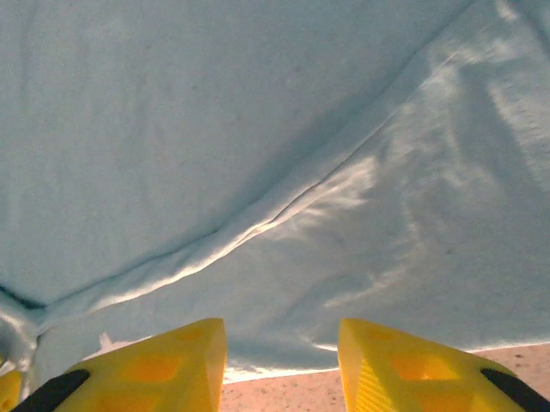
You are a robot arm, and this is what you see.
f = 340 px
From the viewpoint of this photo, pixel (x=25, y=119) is 25.2 cm away.
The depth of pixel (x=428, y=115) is 14.4 cm.
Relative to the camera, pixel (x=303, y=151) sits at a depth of 17.2 cm.
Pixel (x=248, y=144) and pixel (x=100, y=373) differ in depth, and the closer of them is pixel (x=100, y=373).
